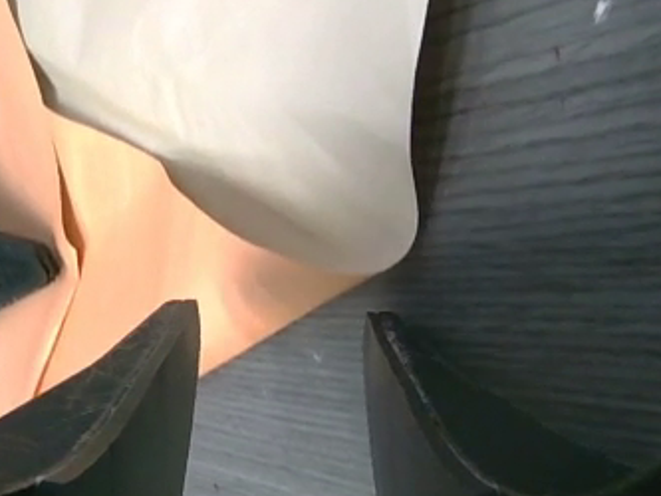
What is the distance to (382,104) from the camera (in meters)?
0.142

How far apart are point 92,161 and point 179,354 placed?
112 millimetres

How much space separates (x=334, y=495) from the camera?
0.571 ft

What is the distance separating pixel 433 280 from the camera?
144 mm

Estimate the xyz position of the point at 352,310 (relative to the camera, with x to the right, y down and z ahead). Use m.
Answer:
(0.004, 0.013, 0.160)

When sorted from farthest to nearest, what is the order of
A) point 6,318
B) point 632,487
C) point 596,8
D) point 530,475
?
point 6,318
point 596,8
point 530,475
point 632,487

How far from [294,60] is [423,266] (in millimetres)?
50

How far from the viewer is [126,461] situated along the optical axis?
8.7 centimetres

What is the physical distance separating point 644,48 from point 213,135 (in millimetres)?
97

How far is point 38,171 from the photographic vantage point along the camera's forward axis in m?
0.242

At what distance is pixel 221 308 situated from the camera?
0.612ft

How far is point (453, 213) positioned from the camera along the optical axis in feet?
0.452

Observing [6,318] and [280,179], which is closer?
[280,179]

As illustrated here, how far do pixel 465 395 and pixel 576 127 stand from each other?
46 mm

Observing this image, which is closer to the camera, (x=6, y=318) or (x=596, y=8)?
(x=596, y=8)

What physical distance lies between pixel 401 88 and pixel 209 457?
0.120 m

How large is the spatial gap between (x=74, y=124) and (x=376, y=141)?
4.50 inches

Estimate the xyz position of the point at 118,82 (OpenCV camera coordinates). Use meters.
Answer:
(-0.056, -0.044, 0.201)

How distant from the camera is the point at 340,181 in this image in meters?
0.155

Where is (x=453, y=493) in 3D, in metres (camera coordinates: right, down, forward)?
(0.011, 0.022, 0.070)

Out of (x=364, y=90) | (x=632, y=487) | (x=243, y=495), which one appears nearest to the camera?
(x=632, y=487)

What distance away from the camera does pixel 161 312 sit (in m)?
0.142

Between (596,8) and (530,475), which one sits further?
(596,8)
